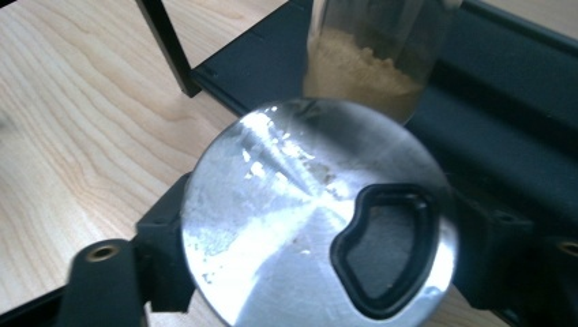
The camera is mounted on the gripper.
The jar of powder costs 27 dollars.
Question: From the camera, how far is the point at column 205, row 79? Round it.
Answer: around 8 inches

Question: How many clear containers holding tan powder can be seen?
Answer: One

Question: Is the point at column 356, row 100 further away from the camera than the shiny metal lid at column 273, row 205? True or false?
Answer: true

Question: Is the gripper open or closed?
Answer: The gripper is open, with its fingers spread apart.

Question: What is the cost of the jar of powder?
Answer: 27 dollars

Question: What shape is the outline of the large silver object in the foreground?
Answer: Round

